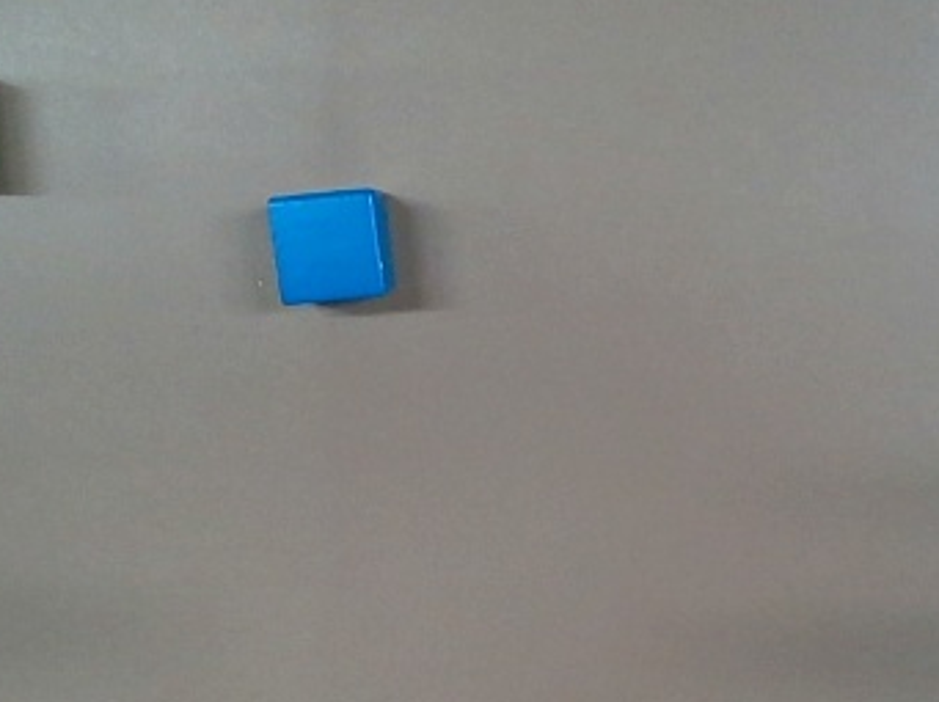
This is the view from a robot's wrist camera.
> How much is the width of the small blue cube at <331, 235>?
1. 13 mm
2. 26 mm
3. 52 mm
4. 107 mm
3
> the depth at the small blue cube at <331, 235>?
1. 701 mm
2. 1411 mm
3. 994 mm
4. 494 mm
4
